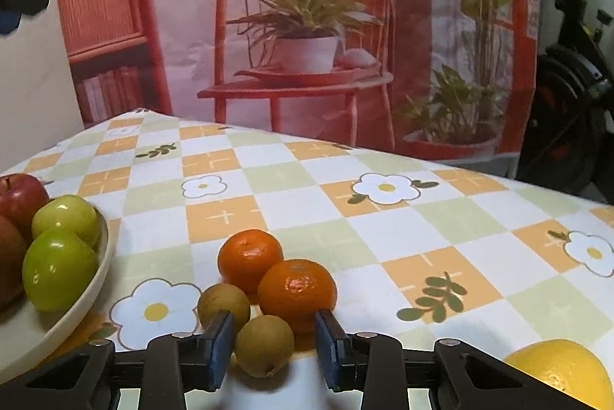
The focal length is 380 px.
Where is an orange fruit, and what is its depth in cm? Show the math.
Position in the image: (298, 287)
Edge pixels: (265, 273), (325, 309)
Size in the image = sqrt((325 - 265)^2 + (309 - 273)^2) = 70 px
Physical size: about 3.3 cm
Distance = focal length * physical size / size in the image = 380 * 3.3 / 70 = 17.9 cm
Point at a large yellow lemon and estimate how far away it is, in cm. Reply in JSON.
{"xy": [566, 366], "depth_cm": 9.1}
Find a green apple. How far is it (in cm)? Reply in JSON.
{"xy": [59, 269], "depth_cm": 17.9}
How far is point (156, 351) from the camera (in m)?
0.088
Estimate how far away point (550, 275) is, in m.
0.195
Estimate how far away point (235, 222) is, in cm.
27.6
